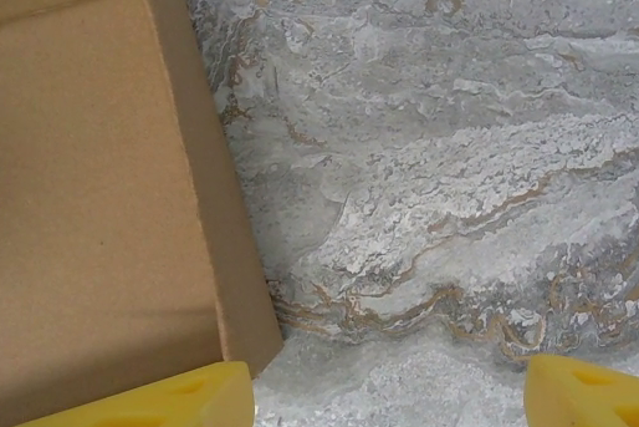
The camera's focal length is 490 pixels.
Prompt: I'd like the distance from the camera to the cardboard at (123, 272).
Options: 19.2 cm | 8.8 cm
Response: 19.2 cm

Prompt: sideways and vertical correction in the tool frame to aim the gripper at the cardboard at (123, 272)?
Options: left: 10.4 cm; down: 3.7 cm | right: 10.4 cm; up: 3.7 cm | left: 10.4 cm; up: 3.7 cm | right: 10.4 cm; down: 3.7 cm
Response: left: 10.4 cm; down: 3.7 cm

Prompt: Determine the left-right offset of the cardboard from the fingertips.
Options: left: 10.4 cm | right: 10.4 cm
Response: left: 10.4 cm

